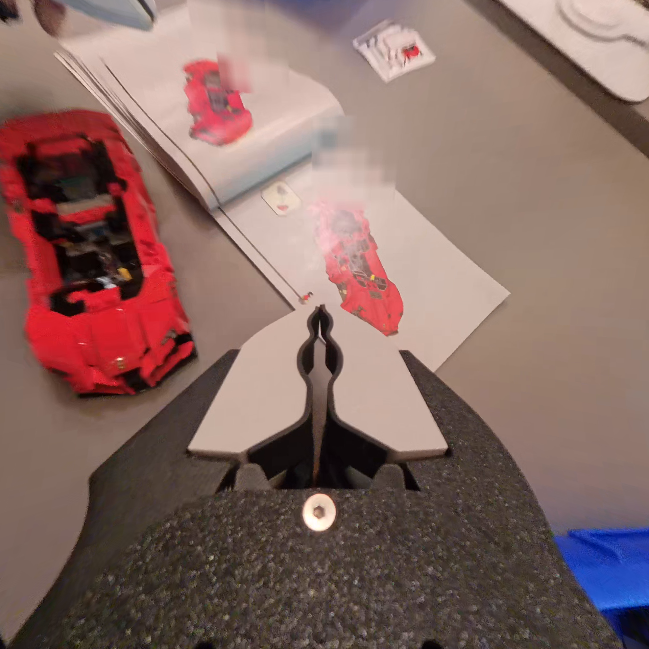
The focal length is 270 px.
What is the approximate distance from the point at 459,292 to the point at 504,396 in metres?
0.08

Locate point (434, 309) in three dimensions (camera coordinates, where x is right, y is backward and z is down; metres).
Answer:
(0.077, -0.192, -0.011)

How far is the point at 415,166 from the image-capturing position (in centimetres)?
22.6

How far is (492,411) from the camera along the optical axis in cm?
17.7

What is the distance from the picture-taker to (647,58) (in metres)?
0.30

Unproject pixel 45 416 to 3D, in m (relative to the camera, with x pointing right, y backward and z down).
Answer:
(-0.150, -0.147, 0.050)

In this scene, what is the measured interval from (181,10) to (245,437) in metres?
0.37

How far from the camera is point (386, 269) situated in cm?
19.6

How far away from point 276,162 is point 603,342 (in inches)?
10.71

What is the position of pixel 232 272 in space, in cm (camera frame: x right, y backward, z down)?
(-6.2, -18.2, -3.5)

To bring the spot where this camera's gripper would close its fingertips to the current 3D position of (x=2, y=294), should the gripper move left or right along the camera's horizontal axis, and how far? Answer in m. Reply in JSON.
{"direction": "left", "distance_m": 0.189}

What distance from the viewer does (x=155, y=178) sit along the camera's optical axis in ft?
0.64

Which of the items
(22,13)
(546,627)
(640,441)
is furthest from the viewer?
(22,13)

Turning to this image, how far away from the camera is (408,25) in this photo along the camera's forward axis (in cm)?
27.4

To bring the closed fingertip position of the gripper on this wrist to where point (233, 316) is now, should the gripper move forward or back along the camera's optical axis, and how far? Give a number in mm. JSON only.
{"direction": "forward", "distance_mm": 30}

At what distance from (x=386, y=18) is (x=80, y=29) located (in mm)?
275

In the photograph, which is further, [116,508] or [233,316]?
[233,316]

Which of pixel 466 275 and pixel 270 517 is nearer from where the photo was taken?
pixel 270 517

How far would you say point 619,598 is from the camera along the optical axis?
10.7cm

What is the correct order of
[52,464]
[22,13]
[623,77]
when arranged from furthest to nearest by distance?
[623,77], [22,13], [52,464]

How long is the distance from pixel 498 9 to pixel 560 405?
42.0 cm

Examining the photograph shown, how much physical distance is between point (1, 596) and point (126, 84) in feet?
1.05

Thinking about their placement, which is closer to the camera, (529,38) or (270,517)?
(270,517)

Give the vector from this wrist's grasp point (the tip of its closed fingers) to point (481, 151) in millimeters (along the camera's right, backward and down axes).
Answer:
(139, -94, -142)

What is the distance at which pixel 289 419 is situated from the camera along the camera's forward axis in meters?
0.07

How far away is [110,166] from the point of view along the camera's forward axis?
167mm

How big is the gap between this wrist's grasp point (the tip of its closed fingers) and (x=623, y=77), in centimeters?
42.7
